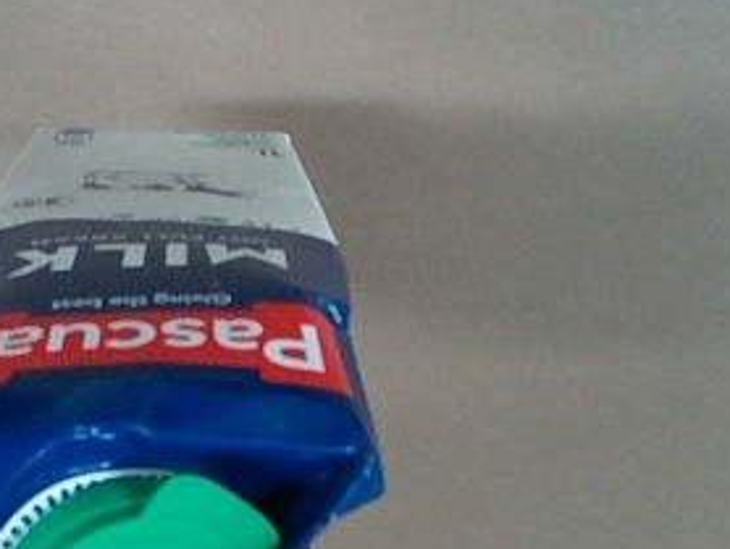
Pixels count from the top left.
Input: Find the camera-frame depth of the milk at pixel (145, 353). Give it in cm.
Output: 12.7 cm
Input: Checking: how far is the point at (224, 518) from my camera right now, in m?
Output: 0.115 m
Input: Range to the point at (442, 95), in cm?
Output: 41.7 cm
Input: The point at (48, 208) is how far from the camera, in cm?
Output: 17.5 cm
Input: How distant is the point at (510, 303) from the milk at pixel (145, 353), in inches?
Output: 13.0 in
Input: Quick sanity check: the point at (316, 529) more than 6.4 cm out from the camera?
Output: yes
